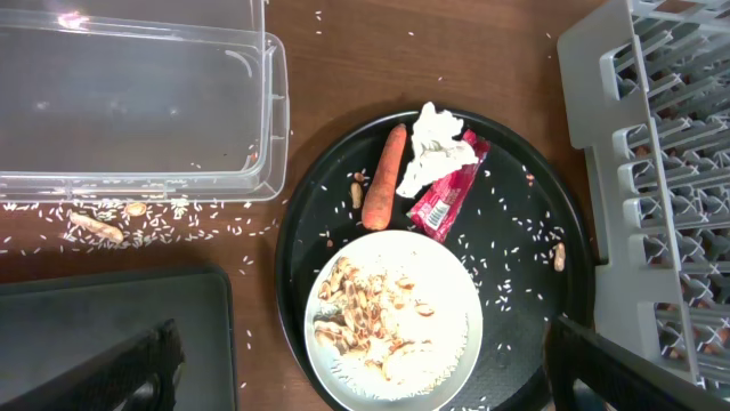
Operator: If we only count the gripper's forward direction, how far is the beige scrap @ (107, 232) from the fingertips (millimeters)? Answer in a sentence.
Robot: Ignoring sideways offset, the beige scrap @ (107, 232) is ahead of the fingertips along the gripper's axis by 234 mm.
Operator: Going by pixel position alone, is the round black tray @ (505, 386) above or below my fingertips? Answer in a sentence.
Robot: The round black tray @ (505, 386) appears below the fingertips in the image.
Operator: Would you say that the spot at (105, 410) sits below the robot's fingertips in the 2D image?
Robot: Yes.
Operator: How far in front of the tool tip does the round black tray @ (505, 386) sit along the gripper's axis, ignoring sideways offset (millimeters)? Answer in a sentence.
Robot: Measured along the approach axis, the fingertips are short of the round black tray @ (505, 386) by 208 mm.
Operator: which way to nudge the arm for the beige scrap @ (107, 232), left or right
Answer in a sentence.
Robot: With the gripper as reference, the beige scrap @ (107, 232) sits to the left.
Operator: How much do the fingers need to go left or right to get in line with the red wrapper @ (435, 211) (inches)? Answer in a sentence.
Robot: Compared with the fingertips, the red wrapper @ (435, 211) sits off to the side by 3.1 in to the right.
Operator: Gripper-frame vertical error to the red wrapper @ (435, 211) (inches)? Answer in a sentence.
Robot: In gripper coordinates, the vertical correction needed to align with the red wrapper @ (435, 211) is 4.6 in down.
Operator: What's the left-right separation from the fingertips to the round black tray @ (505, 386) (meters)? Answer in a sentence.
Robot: The side offset from the fingertips to the round black tray @ (505, 386) works out to 0.156 m to the right.
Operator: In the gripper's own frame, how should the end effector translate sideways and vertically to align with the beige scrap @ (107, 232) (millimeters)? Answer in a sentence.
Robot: The in-plane displacement from the gripper axis to the beige scrap @ (107, 232) amounts to 247 mm to the left and 106 mm down.
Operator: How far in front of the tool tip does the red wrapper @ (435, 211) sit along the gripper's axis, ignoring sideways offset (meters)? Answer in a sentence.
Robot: The forward offset of the red wrapper @ (435, 211) from the gripper's fingertips along the tool axis is 0.299 m.
